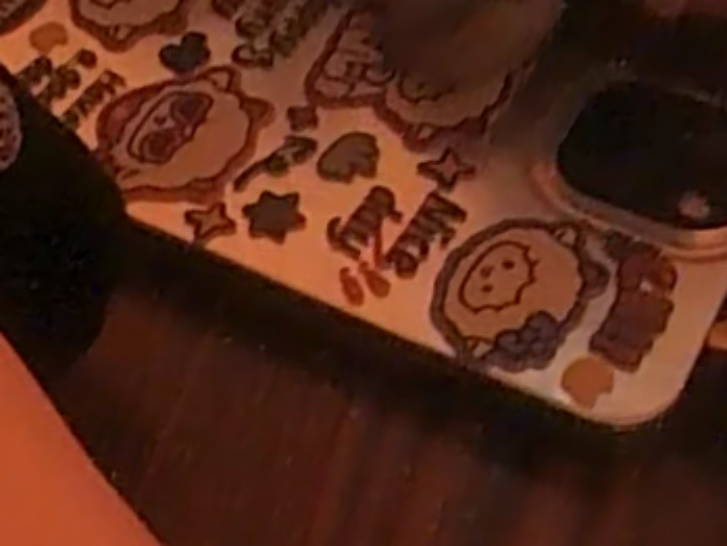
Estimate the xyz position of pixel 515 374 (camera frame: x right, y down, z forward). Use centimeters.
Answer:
(2.1, 1.4, 17.2)

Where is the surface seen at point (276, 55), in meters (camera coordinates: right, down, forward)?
(-0.015, -0.038, 0.210)

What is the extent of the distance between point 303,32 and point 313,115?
0.021 m

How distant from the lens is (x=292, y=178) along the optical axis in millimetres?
193

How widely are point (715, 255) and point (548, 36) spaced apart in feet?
0.146

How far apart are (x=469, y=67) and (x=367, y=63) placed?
0.019 m

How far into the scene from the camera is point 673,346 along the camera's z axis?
0.174m

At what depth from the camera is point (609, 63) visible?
0.668 ft

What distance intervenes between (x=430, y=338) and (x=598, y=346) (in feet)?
0.078

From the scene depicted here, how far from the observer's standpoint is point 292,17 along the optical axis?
8.41 inches

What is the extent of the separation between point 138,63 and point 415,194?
0.183ft

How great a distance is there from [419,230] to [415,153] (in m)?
0.016

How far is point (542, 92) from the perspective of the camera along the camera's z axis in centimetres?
20.2

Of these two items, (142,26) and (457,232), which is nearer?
(457,232)

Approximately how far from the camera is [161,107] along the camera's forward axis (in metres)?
0.202

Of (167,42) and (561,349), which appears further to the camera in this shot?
(167,42)

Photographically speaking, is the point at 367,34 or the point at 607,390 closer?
the point at 607,390

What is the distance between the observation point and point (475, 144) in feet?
0.647

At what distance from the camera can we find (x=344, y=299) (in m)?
0.177

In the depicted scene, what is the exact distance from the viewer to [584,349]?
0.575 feet

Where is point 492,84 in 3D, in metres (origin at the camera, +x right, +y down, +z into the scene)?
(0.021, -0.031, 0.201)
